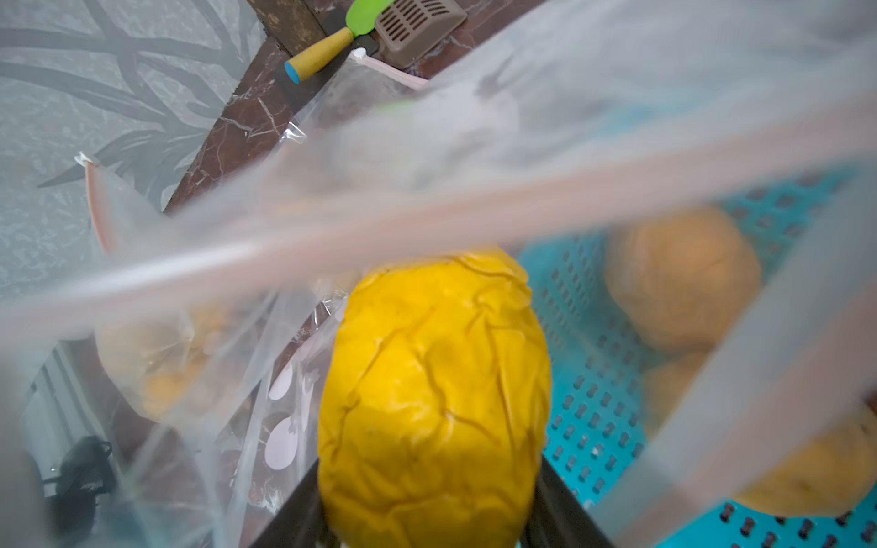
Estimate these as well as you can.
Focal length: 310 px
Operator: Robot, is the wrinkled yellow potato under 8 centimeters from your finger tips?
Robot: Yes.
